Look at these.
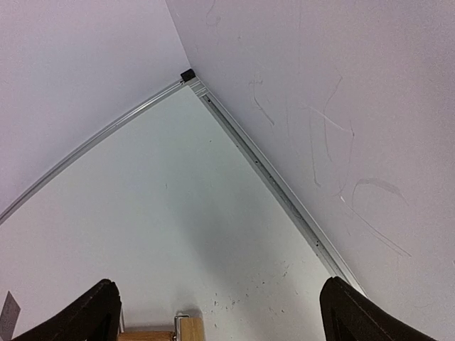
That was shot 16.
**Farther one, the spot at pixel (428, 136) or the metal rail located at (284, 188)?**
the metal rail located at (284, 188)

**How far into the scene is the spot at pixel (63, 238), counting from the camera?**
15.9 in

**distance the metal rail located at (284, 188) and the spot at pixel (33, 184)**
23.4 in

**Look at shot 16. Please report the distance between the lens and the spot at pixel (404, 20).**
2.9 in

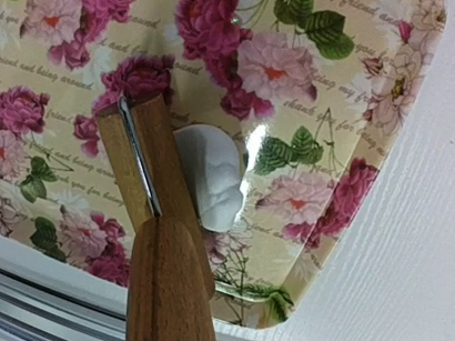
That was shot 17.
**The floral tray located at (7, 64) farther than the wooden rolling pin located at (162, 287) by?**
2.5 in

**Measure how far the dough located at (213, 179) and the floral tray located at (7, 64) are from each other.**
4.9 in

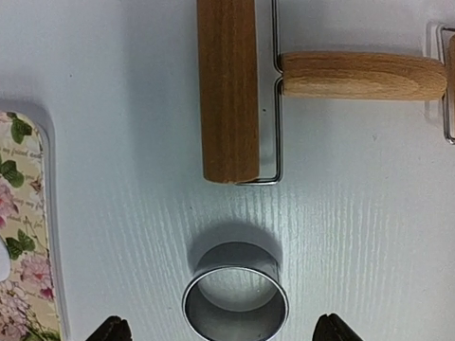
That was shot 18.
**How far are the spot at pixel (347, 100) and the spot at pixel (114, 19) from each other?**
5.7 in

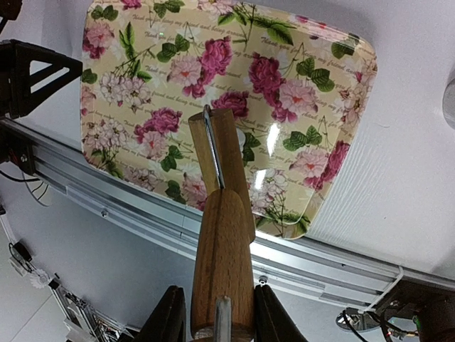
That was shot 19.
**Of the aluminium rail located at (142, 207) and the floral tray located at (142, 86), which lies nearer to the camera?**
the floral tray

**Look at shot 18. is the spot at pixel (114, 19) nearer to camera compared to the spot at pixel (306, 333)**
yes

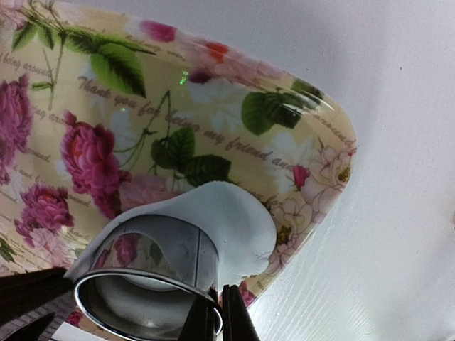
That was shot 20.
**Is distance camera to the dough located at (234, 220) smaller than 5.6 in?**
yes

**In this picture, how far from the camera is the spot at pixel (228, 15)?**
2.7 in

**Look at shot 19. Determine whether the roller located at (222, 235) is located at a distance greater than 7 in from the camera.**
no

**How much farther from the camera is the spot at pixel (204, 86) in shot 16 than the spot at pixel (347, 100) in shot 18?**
12.6 in

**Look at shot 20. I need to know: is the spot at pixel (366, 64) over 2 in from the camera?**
yes

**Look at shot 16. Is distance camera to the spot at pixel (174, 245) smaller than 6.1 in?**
no

